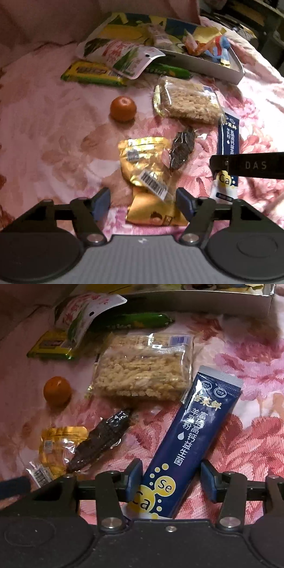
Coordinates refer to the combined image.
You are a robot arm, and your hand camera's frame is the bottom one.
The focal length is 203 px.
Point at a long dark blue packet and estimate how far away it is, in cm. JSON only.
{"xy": [196, 443], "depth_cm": 13.7}
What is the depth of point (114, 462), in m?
0.172
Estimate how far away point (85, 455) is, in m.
0.168
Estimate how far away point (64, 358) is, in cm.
23.1
